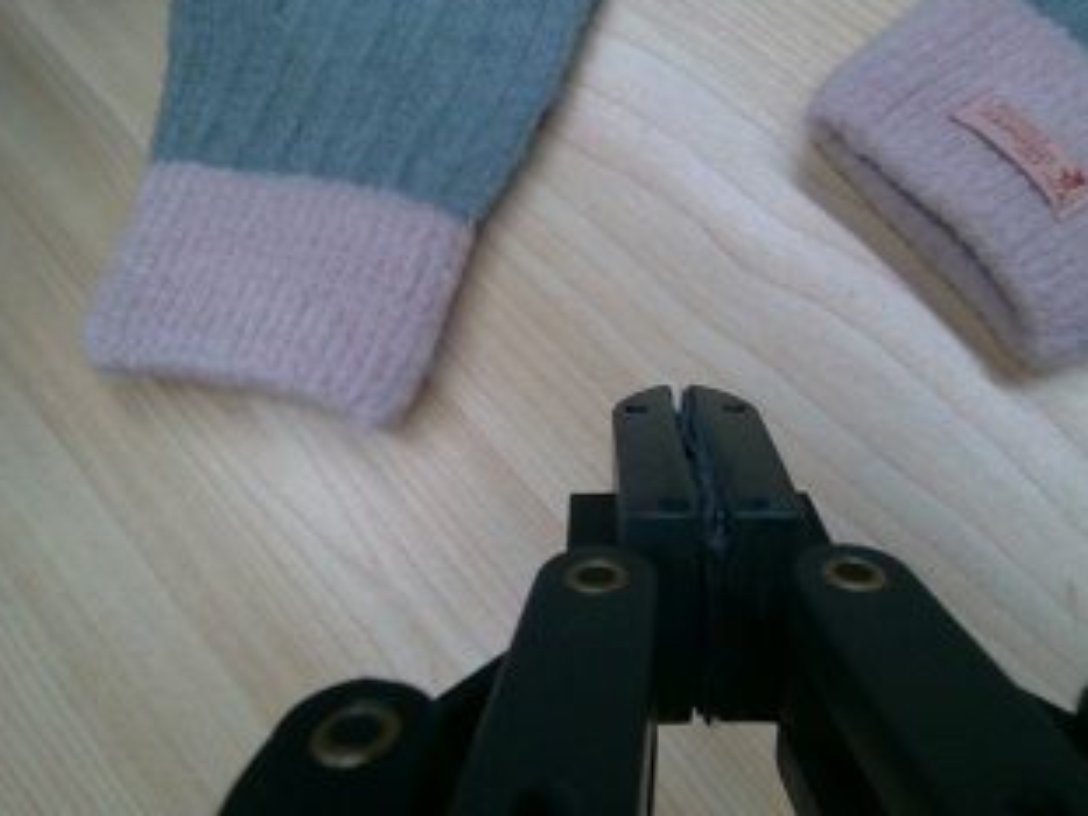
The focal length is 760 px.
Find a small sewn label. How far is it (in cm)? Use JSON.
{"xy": [995, 120], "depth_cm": 16.4}
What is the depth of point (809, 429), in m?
0.17
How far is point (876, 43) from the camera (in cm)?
17.4
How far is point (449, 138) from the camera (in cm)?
17.8
